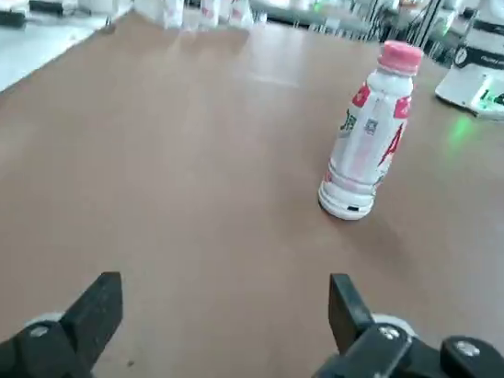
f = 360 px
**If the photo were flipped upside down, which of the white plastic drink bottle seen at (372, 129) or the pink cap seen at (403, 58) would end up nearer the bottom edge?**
The pink cap.

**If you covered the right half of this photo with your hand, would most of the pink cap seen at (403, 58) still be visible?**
No.

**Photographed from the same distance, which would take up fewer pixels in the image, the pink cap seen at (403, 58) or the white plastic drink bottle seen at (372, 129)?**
The pink cap.

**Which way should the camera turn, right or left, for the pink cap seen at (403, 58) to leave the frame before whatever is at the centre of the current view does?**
Left.

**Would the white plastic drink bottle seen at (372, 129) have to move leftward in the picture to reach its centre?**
Yes.

